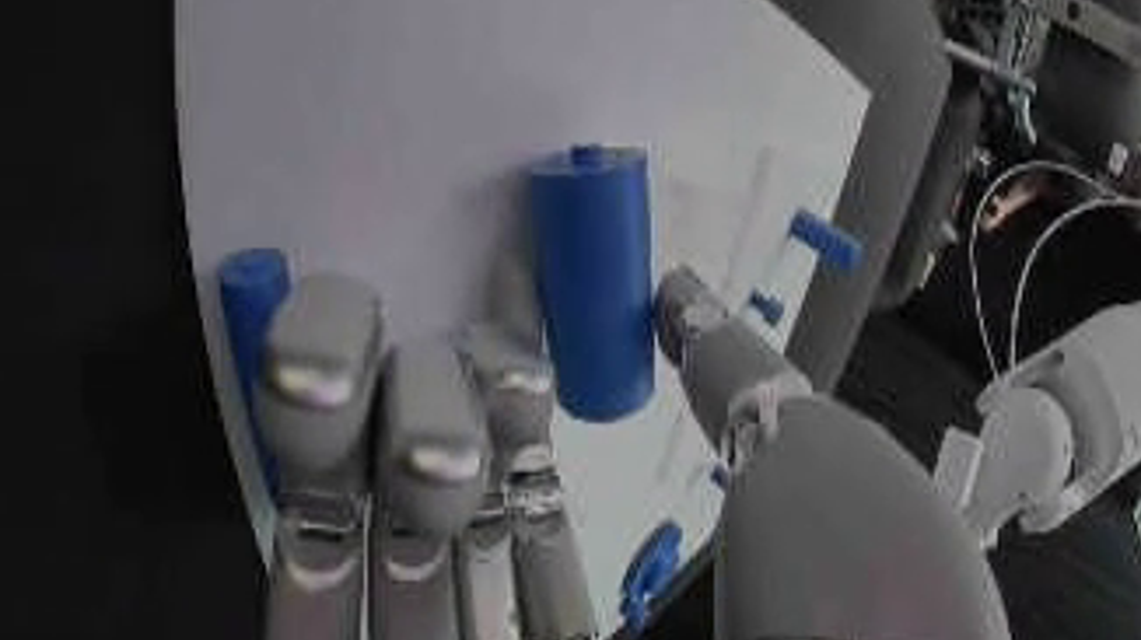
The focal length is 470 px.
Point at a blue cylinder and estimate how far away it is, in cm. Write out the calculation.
Location: (593, 281)
Opposite edges: (535, 286), (654, 283)
Size in the image = √((654 - 535)² + (286 - 283)²) = 119 px
Actual size ≈ 3.4 cm
Distance from the camera = focal length · actual size / size in the image = 470 · 3.4 / 119 = 13.4 cm
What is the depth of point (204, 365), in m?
0.084
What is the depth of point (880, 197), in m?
0.445
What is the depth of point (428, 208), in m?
0.109
